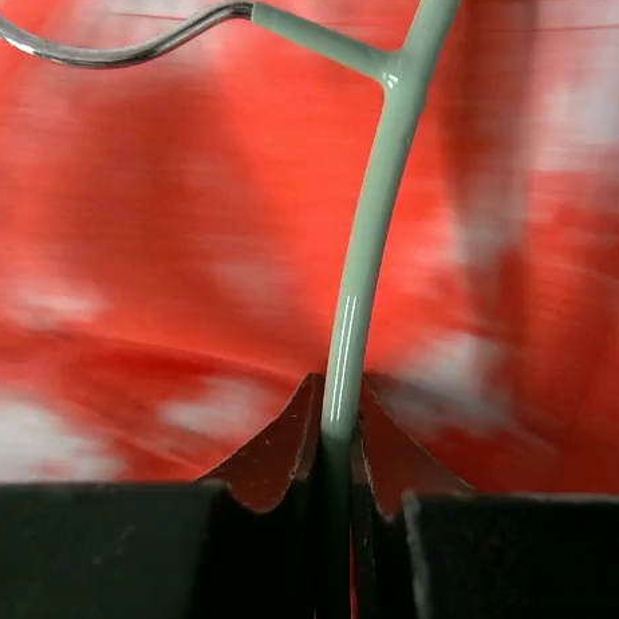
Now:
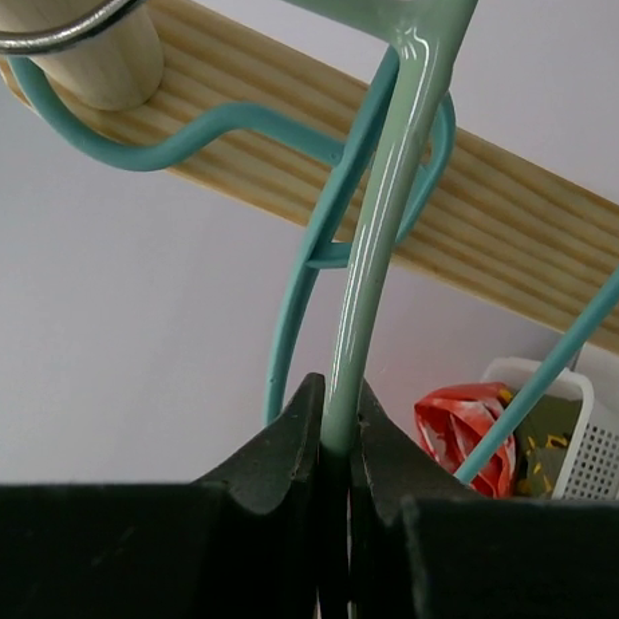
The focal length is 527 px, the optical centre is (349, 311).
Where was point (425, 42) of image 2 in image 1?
moved
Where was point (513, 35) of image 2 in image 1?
out of view
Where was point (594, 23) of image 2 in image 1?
out of view
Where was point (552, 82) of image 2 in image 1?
out of view
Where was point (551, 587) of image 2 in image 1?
on the gripper
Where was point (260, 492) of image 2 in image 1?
on the gripper
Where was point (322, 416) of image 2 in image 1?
on the gripper
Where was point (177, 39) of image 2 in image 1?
out of view
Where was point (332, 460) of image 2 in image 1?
on the gripper
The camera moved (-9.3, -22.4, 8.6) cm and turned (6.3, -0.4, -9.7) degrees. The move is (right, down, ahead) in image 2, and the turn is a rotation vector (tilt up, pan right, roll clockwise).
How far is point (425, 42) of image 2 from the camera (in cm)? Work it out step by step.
Match in image 1: it moved, so can't triangulate
Estimated depth ≈ 9.5 cm
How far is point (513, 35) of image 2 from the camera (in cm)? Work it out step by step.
Match in image 1: out of view, so can't triangulate
Estimated depth ≈ 39.1 cm
